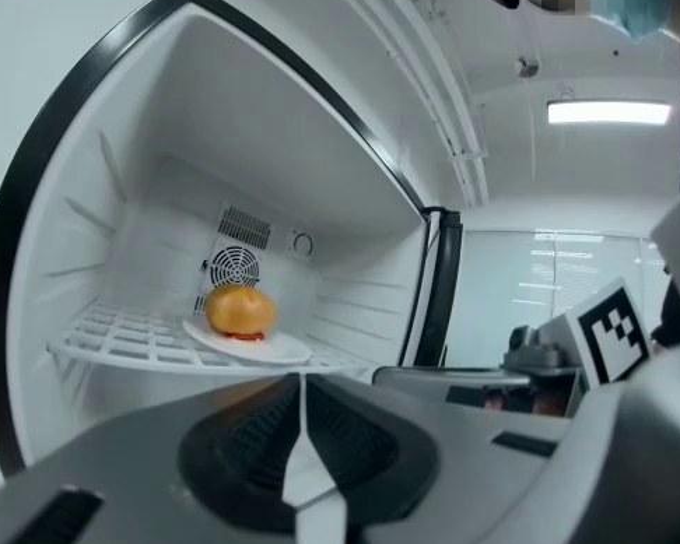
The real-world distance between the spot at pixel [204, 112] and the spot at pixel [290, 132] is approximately nine centimetres.
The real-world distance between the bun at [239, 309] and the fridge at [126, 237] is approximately eighteen centimetres.
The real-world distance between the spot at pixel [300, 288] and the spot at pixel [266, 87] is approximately thirty-three centimetres.
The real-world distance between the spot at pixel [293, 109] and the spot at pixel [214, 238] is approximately twenty-one centimetres.
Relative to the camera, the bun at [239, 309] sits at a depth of twenty centimetres.
